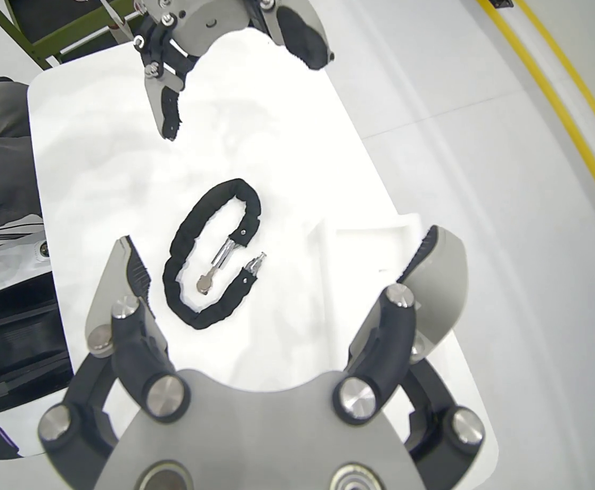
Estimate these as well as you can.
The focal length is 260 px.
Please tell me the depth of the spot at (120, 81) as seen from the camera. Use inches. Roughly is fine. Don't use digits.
seventeen inches
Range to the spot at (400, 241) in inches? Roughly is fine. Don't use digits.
seventeen inches
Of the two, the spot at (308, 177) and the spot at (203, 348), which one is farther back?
the spot at (308, 177)
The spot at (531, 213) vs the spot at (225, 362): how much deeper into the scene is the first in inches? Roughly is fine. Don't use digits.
thirty-three inches
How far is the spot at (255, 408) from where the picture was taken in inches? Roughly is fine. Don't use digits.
two inches
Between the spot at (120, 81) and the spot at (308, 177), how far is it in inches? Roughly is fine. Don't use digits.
seventeen inches
